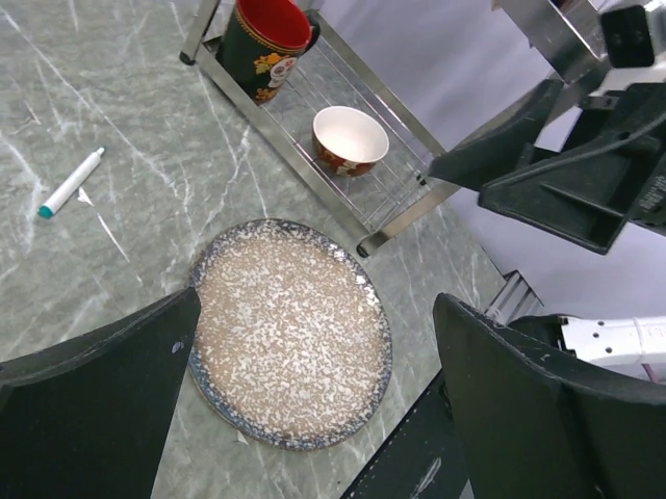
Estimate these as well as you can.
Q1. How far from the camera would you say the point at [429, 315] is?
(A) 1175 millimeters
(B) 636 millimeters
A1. B

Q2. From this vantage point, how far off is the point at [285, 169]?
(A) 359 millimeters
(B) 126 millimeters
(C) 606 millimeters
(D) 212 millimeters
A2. C

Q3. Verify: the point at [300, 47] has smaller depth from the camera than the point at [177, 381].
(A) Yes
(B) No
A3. B

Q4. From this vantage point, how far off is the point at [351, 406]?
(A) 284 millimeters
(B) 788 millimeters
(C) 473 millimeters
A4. C

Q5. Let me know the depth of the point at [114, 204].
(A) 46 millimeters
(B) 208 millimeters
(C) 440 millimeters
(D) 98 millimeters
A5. C

